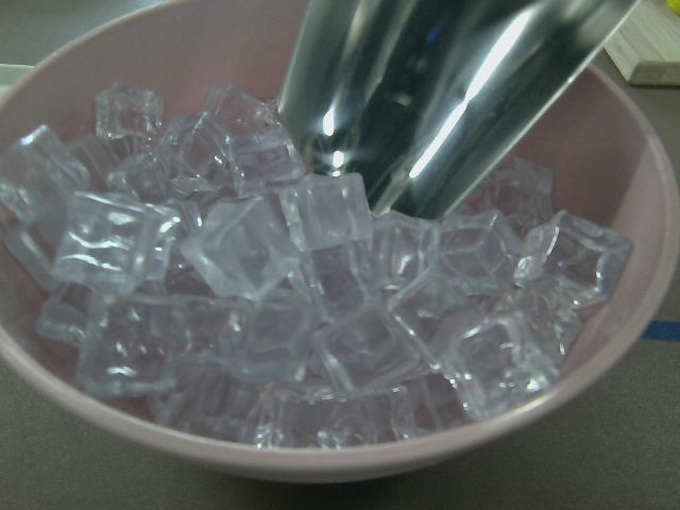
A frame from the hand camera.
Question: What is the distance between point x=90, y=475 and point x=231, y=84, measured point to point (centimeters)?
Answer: 16.2

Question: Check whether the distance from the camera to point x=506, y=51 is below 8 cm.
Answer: No

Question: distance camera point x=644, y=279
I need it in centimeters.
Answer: 12.1

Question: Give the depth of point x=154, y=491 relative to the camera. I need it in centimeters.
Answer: 17.2

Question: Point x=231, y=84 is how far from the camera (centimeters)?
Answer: 21.2

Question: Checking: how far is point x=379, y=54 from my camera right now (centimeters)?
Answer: 17.0

